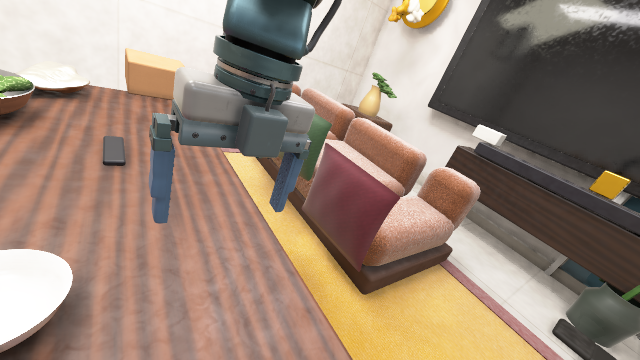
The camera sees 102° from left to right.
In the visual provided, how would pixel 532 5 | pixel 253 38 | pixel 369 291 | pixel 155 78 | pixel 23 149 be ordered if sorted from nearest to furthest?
pixel 253 38, pixel 23 149, pixel 369 291, pixel 155 78, pixel 532 5

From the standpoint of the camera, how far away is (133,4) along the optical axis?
6.736ft

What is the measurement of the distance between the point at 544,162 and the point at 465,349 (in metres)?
1.781

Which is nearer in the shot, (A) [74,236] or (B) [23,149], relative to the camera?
(A) [74,236]

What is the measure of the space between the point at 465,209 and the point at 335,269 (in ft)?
2.792

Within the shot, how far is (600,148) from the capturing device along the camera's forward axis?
178.4cm

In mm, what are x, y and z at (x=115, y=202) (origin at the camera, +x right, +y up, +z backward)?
(-521, -57, -668)

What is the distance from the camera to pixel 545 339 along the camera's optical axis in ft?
4.628

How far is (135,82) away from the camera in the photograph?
130.0 centimetres

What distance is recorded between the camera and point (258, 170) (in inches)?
76.15

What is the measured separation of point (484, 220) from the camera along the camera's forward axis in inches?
95.94

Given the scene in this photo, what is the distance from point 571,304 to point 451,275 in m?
1.001

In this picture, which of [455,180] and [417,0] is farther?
[417,0]

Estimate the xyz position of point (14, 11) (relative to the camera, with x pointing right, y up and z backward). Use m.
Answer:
(-2.055, 1.134, -1.765)

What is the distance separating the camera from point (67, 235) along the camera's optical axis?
54.7cm

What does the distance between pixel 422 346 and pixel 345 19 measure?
324.2cm

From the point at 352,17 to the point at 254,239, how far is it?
3213mm

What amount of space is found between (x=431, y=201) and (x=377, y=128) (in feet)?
2.320

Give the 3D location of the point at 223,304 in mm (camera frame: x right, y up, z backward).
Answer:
(-195, -251, -530)

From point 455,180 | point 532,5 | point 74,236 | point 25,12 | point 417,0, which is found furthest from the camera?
point 417,0

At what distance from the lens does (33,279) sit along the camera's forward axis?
44.1cm

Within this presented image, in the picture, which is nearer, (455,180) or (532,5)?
(455,180)

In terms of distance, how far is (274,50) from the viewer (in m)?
0.183
